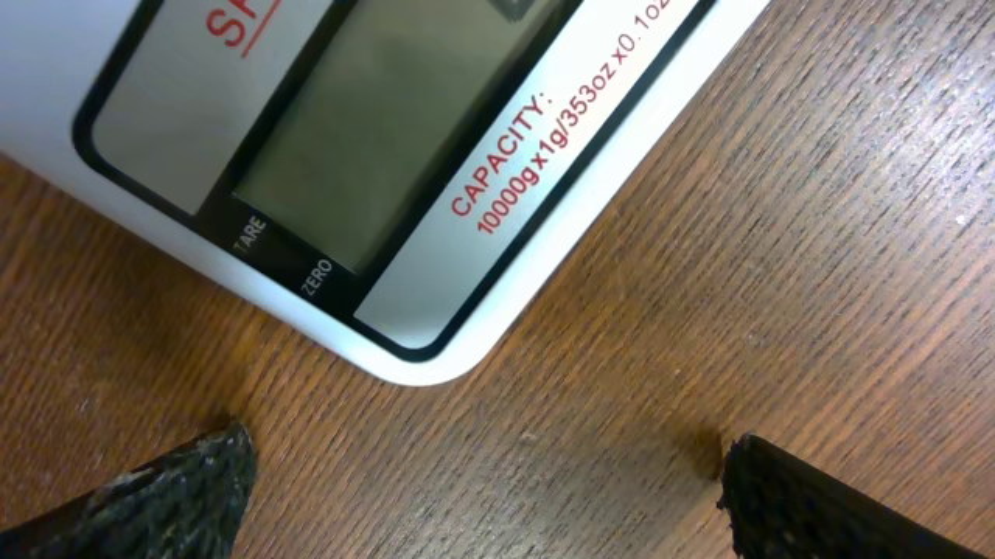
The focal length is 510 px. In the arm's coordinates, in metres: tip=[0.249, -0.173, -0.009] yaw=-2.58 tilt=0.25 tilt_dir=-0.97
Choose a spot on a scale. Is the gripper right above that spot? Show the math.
Scale: at (370, 152)
Where the gripper would land: (494, 447)
Gap right in the image ≈ -0.016 m
Gap up in the image ≈ 0.055 m
Image right, in the arm's axes = (cos(yaw), sin(yaw)) = (cos(-2.58), sin(-2.58)) = (-0.846, -0.533)
Image up, in the arm's axes = (-sin(yaw), cos(yaw)) = (0.533, -0.846)
Move = gap right * image right + gap up * image up = -0.016 * (-0.846, -0.533) + 0.055 * (0.533, -0.846) = (0.043, -0.038) m
Goal = tip + move = (0.249, -0.173) + (0.043, -0.038) = (0.292, -0.211) m
Distance to move = sqrt(0.043^2 + (-0.038)^2) = 0.057 m
Lined up (within 0.02 m)? 0.057 >= 0.02, so no
